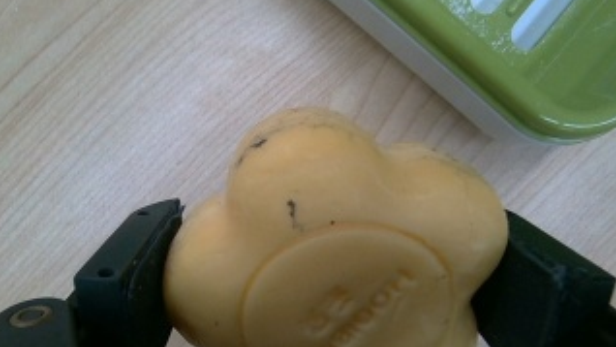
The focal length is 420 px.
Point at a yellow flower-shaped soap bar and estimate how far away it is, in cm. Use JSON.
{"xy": [330, 264], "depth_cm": 6.5}
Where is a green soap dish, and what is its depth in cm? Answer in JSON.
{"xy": [551, 63], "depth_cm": 12.9}
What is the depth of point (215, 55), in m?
0.14
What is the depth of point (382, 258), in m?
0.07
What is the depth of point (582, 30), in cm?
12.7
